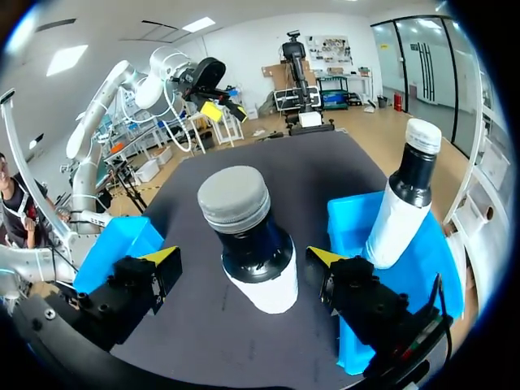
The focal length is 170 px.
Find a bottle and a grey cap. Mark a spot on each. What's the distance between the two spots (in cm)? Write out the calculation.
Bottle: at (258, 253), depth: about 10.9 cm
Grey cap: at (233, 198), depth: about 8.8 cm
Difference in the image plane: about 4.1 cm
Depth difference = 10.9 - 8.8 = 2.1 cm
Total distance = sqrt(difference in the image plane^2 + depth difference^2) = sqrt(4.1^2 + 2.1^2) = 4.6 cm
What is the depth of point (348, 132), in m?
2.134
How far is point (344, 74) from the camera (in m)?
2.890
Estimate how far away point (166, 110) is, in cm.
44.3
